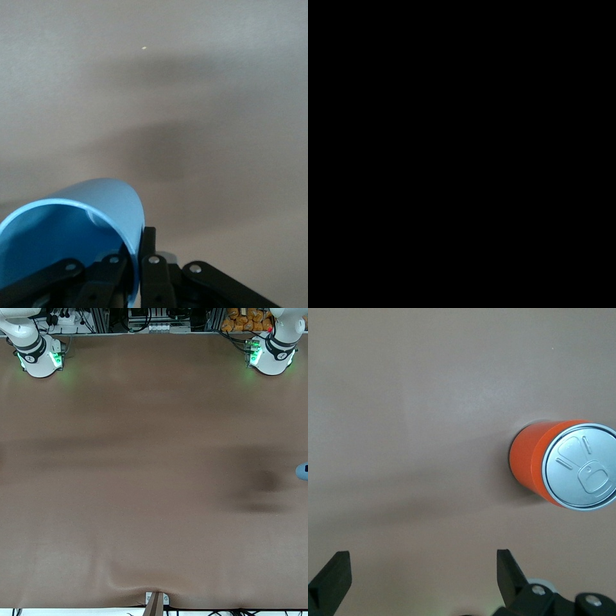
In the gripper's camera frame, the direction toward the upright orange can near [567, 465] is up.
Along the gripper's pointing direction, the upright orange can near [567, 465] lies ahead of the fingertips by 30 centimeters.
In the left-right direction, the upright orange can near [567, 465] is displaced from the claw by 25 centimeters right.
